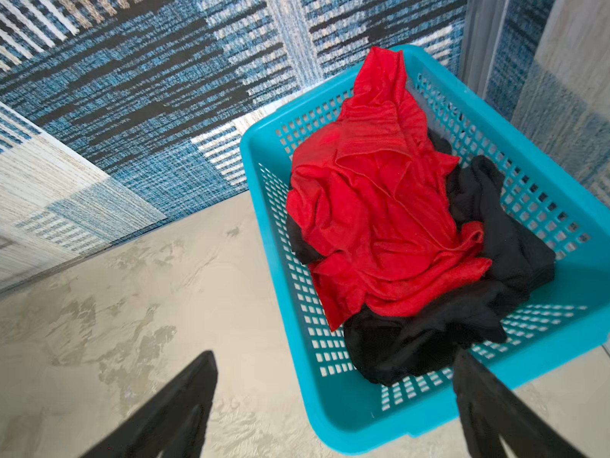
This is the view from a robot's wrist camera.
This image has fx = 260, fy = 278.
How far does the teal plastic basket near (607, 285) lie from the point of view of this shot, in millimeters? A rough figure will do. 184
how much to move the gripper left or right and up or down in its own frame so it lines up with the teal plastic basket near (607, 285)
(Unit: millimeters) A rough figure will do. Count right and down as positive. 197, 30
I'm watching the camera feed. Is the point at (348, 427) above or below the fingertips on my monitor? below
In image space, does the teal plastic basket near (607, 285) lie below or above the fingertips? above
